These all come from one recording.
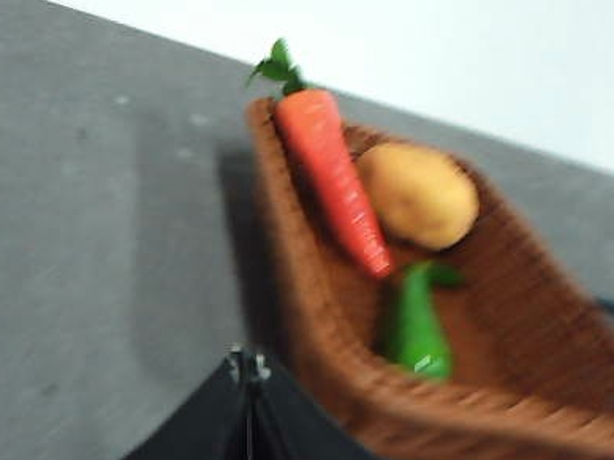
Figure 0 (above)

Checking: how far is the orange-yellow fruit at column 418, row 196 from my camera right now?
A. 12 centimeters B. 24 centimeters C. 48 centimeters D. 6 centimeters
C.
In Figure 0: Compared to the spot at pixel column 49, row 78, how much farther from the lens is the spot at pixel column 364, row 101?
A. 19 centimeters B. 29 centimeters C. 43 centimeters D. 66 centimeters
B.
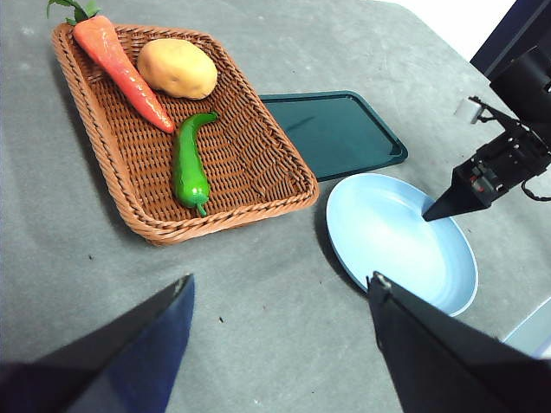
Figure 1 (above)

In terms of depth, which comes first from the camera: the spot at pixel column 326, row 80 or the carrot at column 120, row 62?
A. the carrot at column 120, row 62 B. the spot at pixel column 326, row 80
A.
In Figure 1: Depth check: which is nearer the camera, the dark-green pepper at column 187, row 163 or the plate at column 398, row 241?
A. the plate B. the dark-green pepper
B.
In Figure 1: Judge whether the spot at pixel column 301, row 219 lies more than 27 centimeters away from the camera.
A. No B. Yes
B.
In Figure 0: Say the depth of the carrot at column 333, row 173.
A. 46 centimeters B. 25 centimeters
A.
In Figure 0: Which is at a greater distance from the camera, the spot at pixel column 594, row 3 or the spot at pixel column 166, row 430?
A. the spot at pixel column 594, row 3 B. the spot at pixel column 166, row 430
A.
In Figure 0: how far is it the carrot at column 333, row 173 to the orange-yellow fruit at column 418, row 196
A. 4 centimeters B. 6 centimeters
B.
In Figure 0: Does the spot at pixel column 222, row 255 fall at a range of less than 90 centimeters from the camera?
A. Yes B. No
A.
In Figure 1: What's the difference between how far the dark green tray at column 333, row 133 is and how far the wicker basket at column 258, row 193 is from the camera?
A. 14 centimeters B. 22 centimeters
A.
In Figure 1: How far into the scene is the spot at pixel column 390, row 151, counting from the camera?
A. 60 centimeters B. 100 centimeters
A.
